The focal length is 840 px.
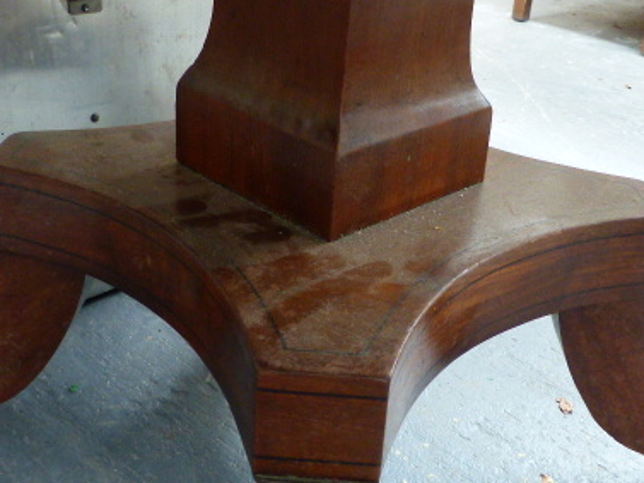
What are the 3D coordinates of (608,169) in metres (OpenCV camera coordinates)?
(0.56, -0.14, 1.62)

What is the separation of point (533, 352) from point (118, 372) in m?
0.53

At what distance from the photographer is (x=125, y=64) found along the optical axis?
3.33 feet

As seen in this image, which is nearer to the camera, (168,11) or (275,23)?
(275,23)

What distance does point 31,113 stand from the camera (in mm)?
956

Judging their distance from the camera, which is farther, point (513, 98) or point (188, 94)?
point (513, 98)

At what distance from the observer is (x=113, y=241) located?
63 cm

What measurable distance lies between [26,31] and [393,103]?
519mm

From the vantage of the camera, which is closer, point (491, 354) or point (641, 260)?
point (641, 260)

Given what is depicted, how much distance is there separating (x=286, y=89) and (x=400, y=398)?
0.73 ft

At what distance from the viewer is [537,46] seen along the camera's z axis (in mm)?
2443

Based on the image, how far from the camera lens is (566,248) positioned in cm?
62

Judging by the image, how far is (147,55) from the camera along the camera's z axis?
1.03m

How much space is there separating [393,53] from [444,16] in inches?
2.2

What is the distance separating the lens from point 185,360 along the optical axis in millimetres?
1021

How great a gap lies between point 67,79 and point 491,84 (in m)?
1.34

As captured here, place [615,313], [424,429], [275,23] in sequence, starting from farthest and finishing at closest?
[424,429] > [615,313] > [275,23]

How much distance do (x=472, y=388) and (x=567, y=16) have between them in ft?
6.99

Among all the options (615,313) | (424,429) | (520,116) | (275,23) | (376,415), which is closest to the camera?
(376,415)

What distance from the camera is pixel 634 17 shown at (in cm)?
287

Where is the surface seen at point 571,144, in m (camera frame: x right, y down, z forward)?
(0.52, -0.20, 1.73)

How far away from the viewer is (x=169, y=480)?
843 mm

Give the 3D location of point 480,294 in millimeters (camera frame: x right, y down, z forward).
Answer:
(109, 36, 571)
